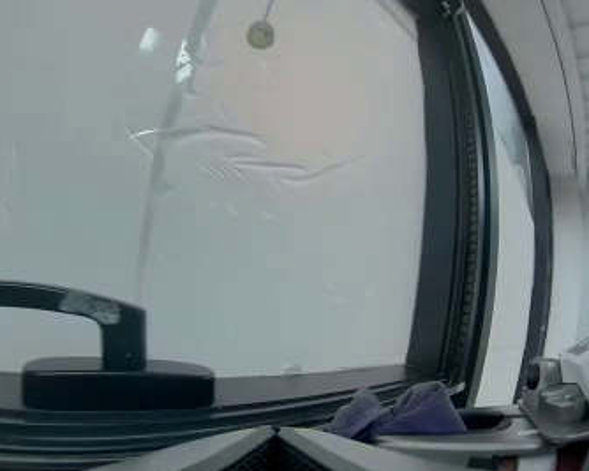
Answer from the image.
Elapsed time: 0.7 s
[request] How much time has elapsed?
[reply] 0.7 s
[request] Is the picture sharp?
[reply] No, it's somewhat soft and blurry.
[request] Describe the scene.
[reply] A dark-framed window or door fills most of the view, its pale pane looking wrinkled as if covered in film. A black handle is at the lower left, and a crumpled purplish-blue cloth is near the bottom edge. Parts of the gripper show along the bottom.
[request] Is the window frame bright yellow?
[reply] No, it's dark grey or black.
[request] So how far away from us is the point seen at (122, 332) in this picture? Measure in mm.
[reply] 119 millimetres
